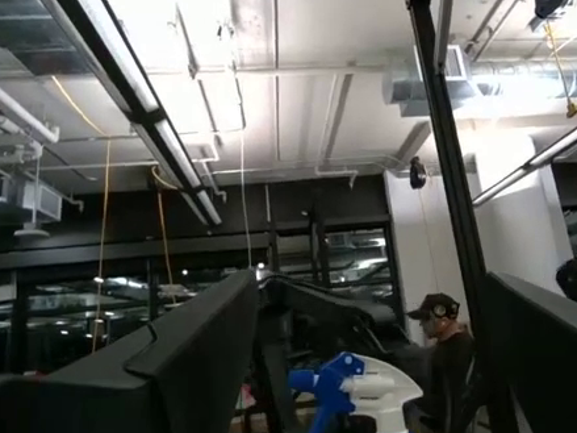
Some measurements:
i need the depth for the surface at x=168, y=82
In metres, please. 3.36m
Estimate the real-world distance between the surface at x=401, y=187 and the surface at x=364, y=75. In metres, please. 1.93m
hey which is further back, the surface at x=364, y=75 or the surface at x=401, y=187 the surface at x=401, y=187
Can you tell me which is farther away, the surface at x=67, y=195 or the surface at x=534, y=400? the surface at x=67, y=195
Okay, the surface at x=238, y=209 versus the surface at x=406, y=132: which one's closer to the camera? the surface at x=406, y=132
